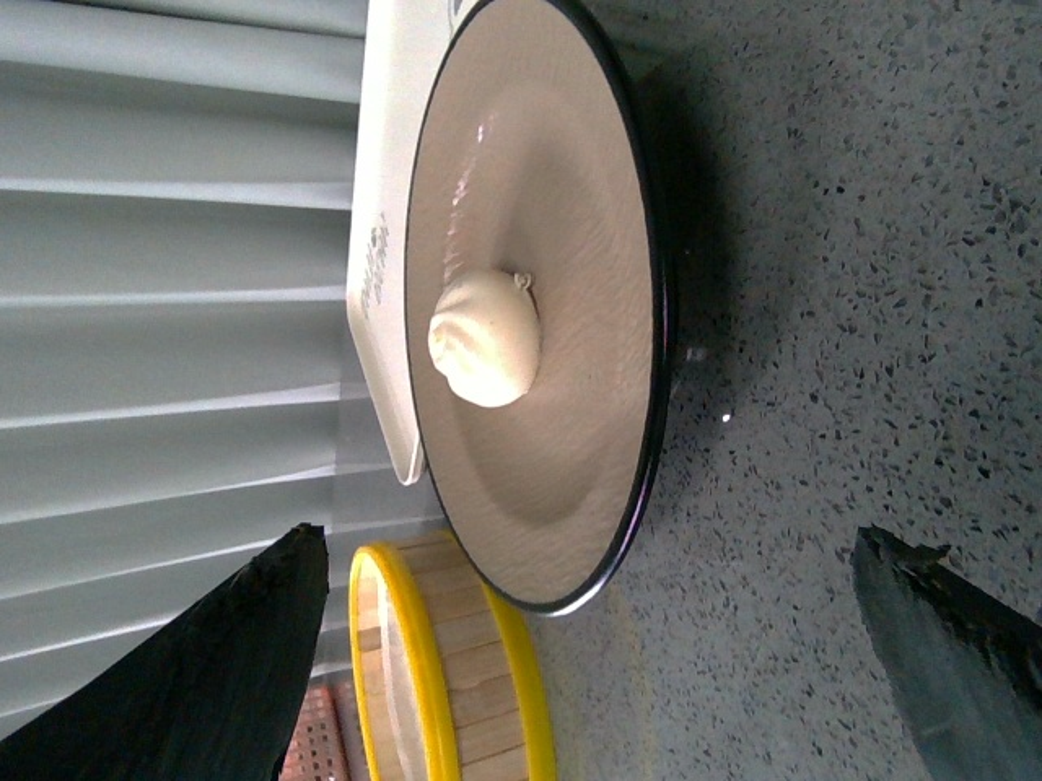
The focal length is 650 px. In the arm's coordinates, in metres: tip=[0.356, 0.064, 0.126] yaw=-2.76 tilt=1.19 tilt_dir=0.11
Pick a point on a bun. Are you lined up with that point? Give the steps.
Bun: at (484, 340)
Where the gripper would land, going straight down: (972, 464)
Error right in the picture ≈ -0.155 m
Error up in the picture ≈ 0.002 m
Picture right, in the arm's axes = (cos(yaw), sin(yaw)) = (cos(-2.76), sin(-2.76)) = (-0.928, -0.372)
Picture up, in the arm's axes = (-sin(yaw), cos(yaw)) = (0.372, -0.928)
Move = error right × picture right + error up × picture up = -0.155 × (-0.928, -0.372) + 0.002 × (0.372, -0.928) = (0.145, 0.056) m
Goal = tip + move = (0.356, 0.064) + (0.145, 0.056) = (0.501, 0.120) m
Length of the move = √(0.145² + 0.056²) = 0.155 m
Lined up (within 0.02 m)? 0.155 ≥ 0.02, so no
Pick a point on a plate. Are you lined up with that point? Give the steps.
Plate: at (554, 196)
Where the gripper would land, going straight down: (972, 464)
Error right in the picture ≈ -0.152 m
Error up in the picture ≈ 0.057 m
Picture right, in the arm's axes = (cos(yaw), sin(yaw)) = (cos(-2.76), sin(-2.76)) = (-0.928, -0.372)
Picture up, in the arm's axes = (-sin(yaw), cos(yaw)) = (0.372, -0.928)
Move = error right × picture right + error up × picture up = -0.152 × (-0.928, -0.372) + 0.057 × (0.372, -0.928) = (0.162, 0.004) m
Goal = tip + move = (0.356, 0.064) + (0.162, 0.004) = (0.518, 0.068) m
Length of the move = √(0.162² + 0.004²) = 0.162 m
Lined up (within 0.02 m)? 0.162 ≥ 0.02, so no
